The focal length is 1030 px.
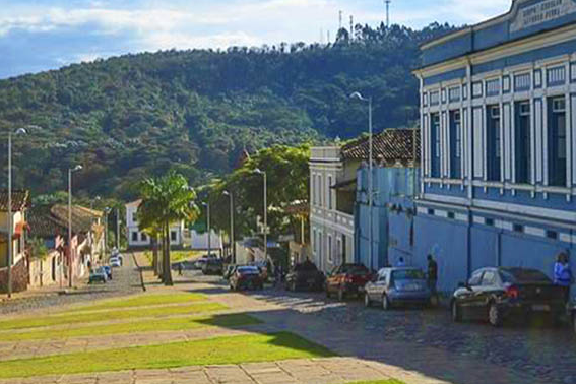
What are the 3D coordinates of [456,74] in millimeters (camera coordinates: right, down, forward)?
(6027, -4214, 37130)

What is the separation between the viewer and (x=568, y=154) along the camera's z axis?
28158mm

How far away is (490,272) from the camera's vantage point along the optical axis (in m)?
25.4

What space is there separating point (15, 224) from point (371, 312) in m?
37.5

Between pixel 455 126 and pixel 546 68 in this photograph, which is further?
pixel 455 126

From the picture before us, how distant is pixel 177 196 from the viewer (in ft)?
223

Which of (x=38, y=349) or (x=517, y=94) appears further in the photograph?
(x=517, y=94)

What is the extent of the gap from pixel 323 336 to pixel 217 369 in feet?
20.2

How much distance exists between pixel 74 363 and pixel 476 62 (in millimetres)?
20645

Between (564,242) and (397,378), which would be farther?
(564,242)

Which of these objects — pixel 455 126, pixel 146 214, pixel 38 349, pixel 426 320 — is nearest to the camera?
pixel 38 349

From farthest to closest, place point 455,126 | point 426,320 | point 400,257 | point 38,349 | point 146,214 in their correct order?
point 146,214, point 400,257, point 455,126, point 426,320, point 38,349

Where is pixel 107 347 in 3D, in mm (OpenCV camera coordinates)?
(-3802, 3275, 21484)

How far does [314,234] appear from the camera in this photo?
223 feet

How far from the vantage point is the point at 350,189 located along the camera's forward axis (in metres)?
57.1

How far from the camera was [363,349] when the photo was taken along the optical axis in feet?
65.2

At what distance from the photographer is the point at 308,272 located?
50765 millimetres

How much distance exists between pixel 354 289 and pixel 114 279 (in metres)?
43.0

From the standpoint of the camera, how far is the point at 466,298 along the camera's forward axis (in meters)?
25.9

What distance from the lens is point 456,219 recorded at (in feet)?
123

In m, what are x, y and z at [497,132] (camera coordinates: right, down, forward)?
(6.88, -1.97, 34.31)

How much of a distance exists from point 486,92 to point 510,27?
2986mm

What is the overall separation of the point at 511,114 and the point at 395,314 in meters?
7.32
